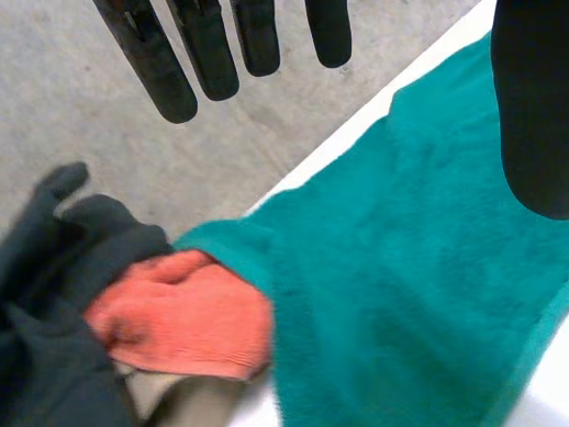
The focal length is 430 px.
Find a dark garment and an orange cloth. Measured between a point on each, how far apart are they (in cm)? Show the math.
Dark garment: at (43, 371), depth ≈ 25.1 cm
Orange cloth: at (179, 314), depth ≈ 28.6 cm
Offset in the image plane ≈ 7.3 cm
Depth offset = 28.6 − 25.1 = 3.5 cm
Distance = √(offset in the image plane² + depth offset²) = √(7.3² + 3.5²) = 8.1 cm
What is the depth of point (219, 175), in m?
0.709
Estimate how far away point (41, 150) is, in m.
0.600
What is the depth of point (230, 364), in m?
0.271
